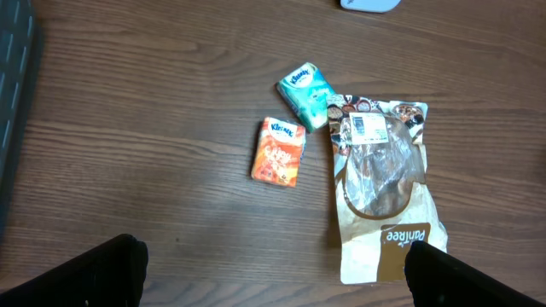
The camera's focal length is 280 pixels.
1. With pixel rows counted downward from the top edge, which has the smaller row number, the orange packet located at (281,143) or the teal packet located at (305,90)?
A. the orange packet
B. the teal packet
B.
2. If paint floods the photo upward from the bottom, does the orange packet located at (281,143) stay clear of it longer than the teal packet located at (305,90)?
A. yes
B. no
B.
